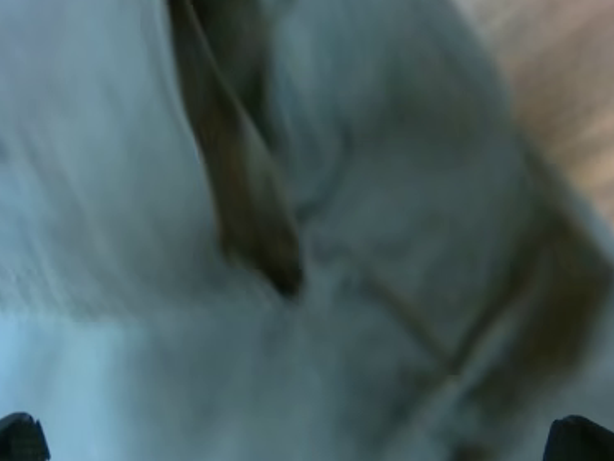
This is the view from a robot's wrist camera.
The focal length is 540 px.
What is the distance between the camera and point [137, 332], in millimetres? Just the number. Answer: 168
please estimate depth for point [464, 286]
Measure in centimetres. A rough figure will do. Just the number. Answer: 15
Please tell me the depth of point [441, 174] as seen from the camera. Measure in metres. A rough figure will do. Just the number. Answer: 0.14
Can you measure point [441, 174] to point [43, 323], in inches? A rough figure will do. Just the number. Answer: 5
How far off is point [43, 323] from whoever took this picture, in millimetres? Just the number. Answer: 172
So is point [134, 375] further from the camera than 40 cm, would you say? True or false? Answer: false
